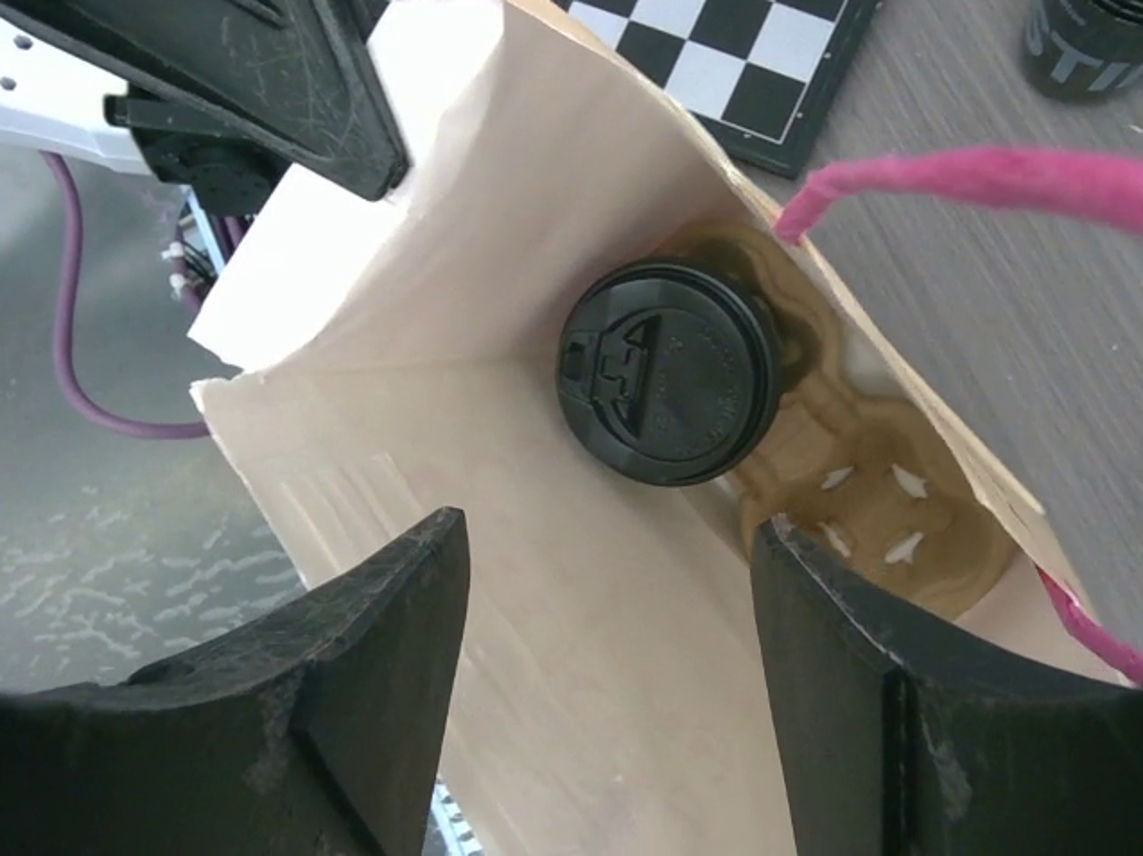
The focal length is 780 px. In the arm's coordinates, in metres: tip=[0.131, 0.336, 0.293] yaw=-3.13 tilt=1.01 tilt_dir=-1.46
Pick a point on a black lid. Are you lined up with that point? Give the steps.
Black lid: pixel (668, 375)
Spot straight below the gripper: (700, 531)
Gap right in the image ~ -0.002 m
Gap up in the image ~ 0.057 m
Image right, in the arm's axes = (cos(yaw), sin(yaw)) = (cos(-3.13), sin(-3.13)) = (-1.000, -0.012)
Image up, in the arm's axes = (-sin(yaw), cos(yaw)) = (0.012, -1.000)
Move = gap right * image right + gap up * image up = -0.002 * (-1.000, -0.012) + 0.057 * (0.012, -1.000) = (0.003, -0.057) m
Goal = tip + move = (0.131, 0.336) + (0.003, -0.057) = (0.134, 0.279) m
Length of the move = sqrt(0.003**2 + (-0.057)**2) = 0.057 m
Lined up (within 0.02 m)? 0.057 >= 0.02, so no
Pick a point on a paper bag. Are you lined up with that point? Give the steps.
Paper bag: pixel (388, 307)
Spot straight below the gripper: (700, 531)
Gap right in the image ~ -0.064 m
Gap up in the image ~ 0.058 m
Image right, in the arm's axes = (cos(yaw), sin(yaw)) = (cos(-3.13), sin(-3.13)) = (-1.000, -0.012)
Image up, in the arm's axes = (-sin(yaw), cos(yaw)) = (0.012, -1.000)
Move = gap right * image right + gap up * image up = -0.064 * (-1.000, -0.012) + 0.058 * (0.012, -1.000) = (0.065, -0.057) m
Goal = tip + move = (0.131, 0.336) + (0.065, -0.057) = (0.196, 0.279) m
Length of the move = sqrt(0.065**2 + (-0.057)**2) = 0.086 m
Lined up (within 0.02 m)? 0.086 >= 0.02, so no
